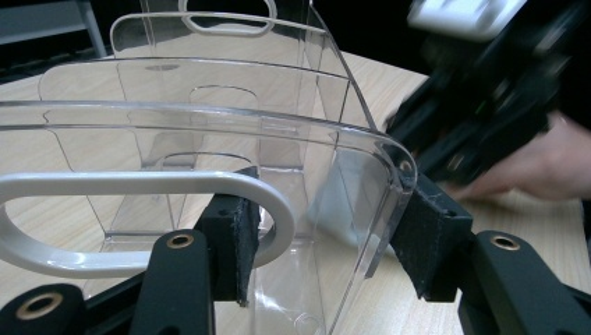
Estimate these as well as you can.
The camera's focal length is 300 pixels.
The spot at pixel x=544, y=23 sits 15.0 centimeters from the camera.
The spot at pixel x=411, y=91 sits 43.6 centimeters from the camera.
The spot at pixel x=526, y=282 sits 5.6 centimeters from the camera.
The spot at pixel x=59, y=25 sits 164.1 centimeters from the camera.
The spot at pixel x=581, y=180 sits 19.2 centimeters from the camera.
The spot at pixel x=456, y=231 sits 6.9 centimeters from the camera.
